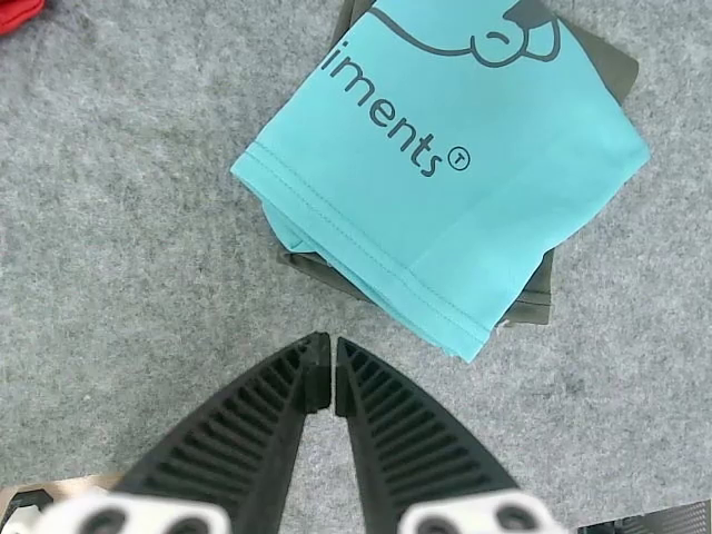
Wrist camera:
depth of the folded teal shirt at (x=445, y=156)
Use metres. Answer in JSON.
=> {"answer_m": 0.243}
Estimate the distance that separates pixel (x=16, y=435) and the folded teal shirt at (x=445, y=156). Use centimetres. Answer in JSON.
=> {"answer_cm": 25.8}
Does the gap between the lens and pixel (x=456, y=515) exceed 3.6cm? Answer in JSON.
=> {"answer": true}
